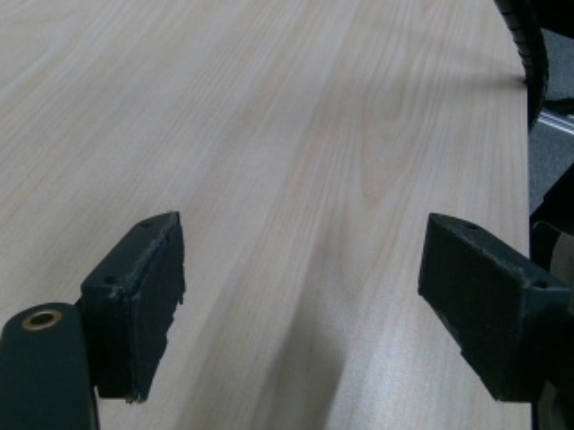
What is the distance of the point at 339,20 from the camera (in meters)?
0.224

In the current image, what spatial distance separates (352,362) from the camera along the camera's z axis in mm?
131

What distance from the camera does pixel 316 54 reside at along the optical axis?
206 millimetres

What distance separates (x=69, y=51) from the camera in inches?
6.92

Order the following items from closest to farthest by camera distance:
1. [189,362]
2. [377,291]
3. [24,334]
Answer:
[24,334] < [189,362] < [377,291]

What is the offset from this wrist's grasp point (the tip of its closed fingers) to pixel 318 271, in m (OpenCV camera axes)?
(0.007, 0.013, 0.031)

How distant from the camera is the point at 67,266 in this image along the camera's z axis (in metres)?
0.128

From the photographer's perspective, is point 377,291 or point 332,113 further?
point 332,113

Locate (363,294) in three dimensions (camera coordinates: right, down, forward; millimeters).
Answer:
(28, 29, 143)

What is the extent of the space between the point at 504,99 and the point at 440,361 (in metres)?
0.152

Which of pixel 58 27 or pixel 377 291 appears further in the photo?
pixel 58 27

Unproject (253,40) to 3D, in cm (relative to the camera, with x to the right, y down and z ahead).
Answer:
(-1.7, -9.1, 20.2)

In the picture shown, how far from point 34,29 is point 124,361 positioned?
184mm

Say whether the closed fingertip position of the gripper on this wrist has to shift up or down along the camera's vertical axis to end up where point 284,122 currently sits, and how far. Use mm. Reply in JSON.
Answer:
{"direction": "up", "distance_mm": 50}

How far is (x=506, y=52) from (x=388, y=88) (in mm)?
93

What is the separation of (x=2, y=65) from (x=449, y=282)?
0.644 ft

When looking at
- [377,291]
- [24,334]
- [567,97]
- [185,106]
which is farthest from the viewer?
[567,97]

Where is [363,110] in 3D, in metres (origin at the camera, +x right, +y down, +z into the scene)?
(0.037, -0.051, 0.191)

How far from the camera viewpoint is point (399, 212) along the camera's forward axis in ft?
0.541

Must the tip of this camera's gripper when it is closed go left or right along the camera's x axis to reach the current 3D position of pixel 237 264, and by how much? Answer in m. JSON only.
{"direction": "left", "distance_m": 0.022}

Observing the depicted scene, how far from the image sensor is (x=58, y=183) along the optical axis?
0.142 metres

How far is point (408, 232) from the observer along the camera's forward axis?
161 millimetres

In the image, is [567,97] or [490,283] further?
[567,97]

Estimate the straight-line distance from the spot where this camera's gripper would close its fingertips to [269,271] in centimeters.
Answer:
3.2

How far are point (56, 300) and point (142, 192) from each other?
48mm

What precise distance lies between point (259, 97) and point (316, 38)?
59 mm

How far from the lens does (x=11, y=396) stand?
0.159 ft
